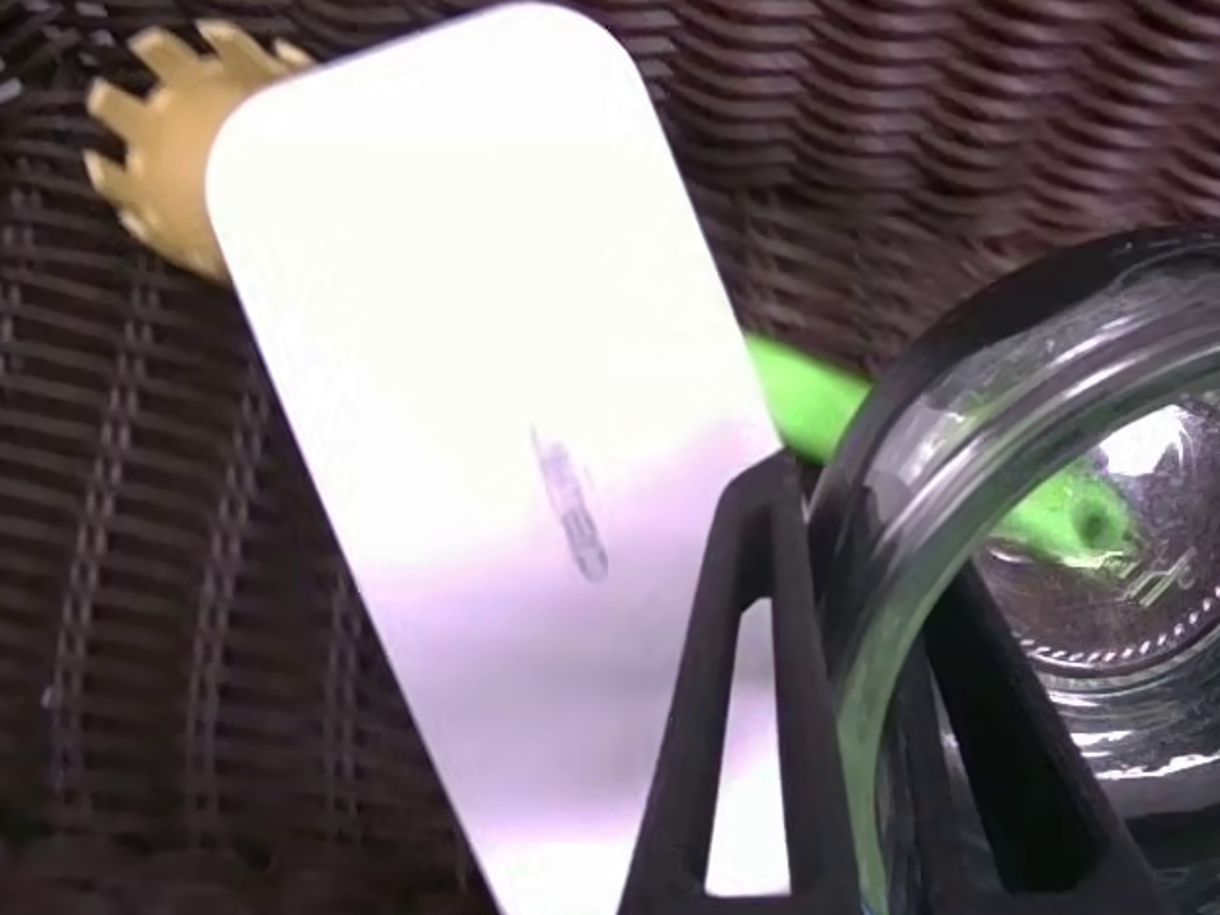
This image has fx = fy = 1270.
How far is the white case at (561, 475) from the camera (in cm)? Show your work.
Real size: about 6.1 cm
Edges: (348, 562), (763, 394)
Size in pixels = sqrt((763 - 348)^2 + (562 - 394)^2) = 448 px
Depth = focal length * real size / size in pixels = 1270 * 6.1 / 448 = 17.3 cm
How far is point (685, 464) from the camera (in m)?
0.174
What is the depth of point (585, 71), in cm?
17.8
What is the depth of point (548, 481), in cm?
17.0
